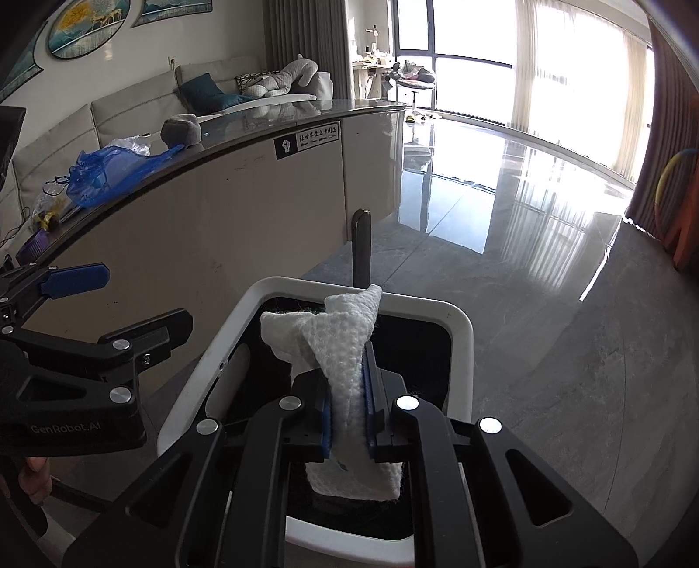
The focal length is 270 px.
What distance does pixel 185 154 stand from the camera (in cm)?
22.4

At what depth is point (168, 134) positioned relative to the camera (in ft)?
0.759

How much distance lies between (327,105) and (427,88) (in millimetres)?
3087

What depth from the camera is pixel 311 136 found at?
12.67 inches

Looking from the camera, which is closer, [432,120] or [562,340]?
[562,340]

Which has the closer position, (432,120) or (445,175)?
(445,175)

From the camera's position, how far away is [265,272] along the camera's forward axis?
0.377 m

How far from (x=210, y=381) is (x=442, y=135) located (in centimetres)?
262.9

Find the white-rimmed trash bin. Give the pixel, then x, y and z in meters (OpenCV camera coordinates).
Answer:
[463,349], at (0.083, 0.045, 0.180)

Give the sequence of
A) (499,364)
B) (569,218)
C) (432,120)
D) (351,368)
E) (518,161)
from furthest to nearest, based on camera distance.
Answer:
1. (432,120)
2. (518,161)
3. (569,218)
4. (499,364)
5. (351,368)

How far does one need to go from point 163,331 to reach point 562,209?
5.253 feet

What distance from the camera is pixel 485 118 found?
273.2cm

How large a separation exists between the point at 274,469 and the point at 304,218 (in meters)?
0.374

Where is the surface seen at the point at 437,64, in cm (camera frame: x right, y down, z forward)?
(121.5, -304.8, 258.1)

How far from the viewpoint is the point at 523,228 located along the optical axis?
86.7cm

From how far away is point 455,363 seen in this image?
17.4 centimetres

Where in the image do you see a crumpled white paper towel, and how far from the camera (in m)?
(332, 332), 0.100 m

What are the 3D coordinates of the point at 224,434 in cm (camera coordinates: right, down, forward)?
(-3.6, 4.2, 6.3)

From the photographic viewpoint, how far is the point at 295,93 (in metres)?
1.642
